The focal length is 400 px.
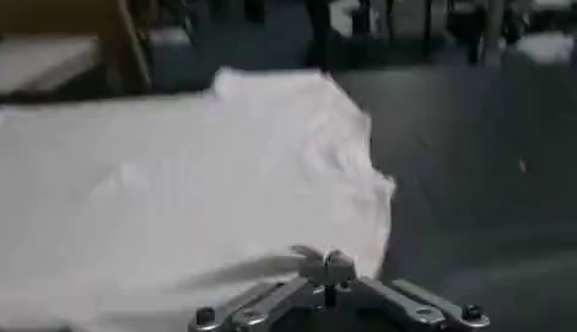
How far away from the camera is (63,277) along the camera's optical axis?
321 mm

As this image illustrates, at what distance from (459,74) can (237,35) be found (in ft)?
14.363

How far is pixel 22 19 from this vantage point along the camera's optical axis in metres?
1.500

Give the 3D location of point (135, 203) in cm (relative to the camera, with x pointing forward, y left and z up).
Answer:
(41.5, 15.6, -3.8)

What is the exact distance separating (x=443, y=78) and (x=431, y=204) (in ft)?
1.158

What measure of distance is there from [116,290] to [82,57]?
1.057 meters

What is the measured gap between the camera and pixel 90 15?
1527 mm

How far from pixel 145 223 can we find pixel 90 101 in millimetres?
443

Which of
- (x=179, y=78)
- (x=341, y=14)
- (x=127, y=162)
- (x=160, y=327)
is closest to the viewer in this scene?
(x=160, y=327)

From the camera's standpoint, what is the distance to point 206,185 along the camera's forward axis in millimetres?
430

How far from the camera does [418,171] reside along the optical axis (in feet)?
1.394

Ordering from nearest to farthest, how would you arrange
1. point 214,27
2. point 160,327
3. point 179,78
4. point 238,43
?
point 160,327, point 179,78, point 238,43, point 214,27

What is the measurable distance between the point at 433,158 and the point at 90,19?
1.516 m

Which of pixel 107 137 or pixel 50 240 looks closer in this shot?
pixel 50 240

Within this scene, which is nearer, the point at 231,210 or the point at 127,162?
the point at 231,210

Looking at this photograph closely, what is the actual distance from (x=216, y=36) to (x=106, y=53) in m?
3.645

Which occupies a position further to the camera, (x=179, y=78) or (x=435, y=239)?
(x=179, y=78)

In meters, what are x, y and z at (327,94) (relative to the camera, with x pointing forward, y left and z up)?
(0.629, -0.061, 0.112)

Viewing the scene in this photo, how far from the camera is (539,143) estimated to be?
44.7 centimetres

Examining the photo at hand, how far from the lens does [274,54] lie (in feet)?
12.828

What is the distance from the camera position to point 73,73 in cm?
112.9

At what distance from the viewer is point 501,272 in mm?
293

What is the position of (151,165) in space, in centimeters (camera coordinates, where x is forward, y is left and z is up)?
(48.2, 16.2, 0.1)
